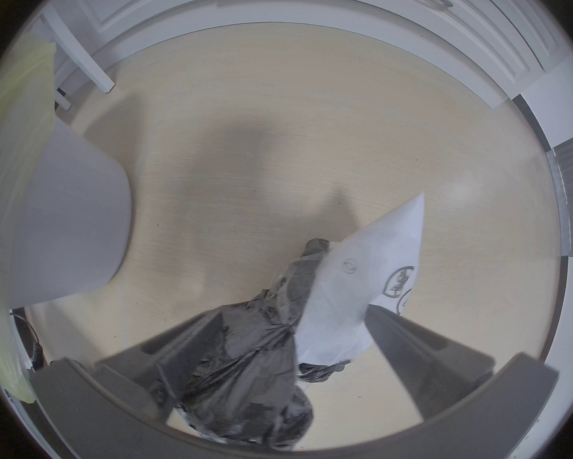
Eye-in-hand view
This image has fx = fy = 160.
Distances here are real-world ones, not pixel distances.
The spot at (379, 142) is how far from the spot at (414, 316)? -> 20.9 cm
Distance of the spot at (214, 135) from the lens? -> 17.0 cm
Can you tell me whether the spot at (414, 316) or the spot at (276, 77) is closer to the camera? -> The spot at (414, 316)
